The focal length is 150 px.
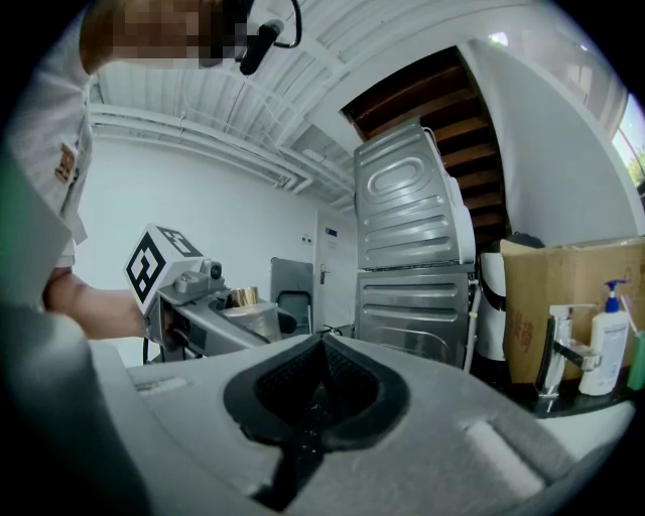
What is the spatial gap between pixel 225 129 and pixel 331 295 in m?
2.943

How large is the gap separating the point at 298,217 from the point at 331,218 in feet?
2.527

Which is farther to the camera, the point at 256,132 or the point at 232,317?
the point at 256,132

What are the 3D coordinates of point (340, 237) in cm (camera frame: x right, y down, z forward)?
(33.3, -37.7, 300.9)

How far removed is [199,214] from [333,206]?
2273 millimetres

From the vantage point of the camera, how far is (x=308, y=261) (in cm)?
236.9

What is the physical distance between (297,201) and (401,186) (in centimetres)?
199.0

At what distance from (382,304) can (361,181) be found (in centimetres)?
70.0

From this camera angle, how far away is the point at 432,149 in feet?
1.811

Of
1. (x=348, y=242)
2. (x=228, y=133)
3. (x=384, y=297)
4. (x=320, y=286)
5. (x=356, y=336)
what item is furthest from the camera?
(x=348, y=242)

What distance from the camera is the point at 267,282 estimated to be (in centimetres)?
185.1

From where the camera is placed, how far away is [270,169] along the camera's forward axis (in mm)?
1840

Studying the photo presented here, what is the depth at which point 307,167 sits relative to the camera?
6.722ft

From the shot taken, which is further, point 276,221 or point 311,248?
point 311,248

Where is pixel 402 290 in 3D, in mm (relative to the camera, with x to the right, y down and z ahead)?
(337, 147, 598)

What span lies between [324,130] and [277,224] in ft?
4.335

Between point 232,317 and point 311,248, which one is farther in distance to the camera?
point 311,248

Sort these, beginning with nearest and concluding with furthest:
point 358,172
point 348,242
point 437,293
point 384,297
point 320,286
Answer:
point 437,293
point 384,297
point 358,172
point 320,286
point 348,242

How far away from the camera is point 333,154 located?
6.336 feet

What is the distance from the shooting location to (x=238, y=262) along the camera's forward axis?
163.7 cm

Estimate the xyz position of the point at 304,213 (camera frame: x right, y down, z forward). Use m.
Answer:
(-0.308, -0.714, 2.458)

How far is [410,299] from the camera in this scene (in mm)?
565

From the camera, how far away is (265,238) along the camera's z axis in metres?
1.921
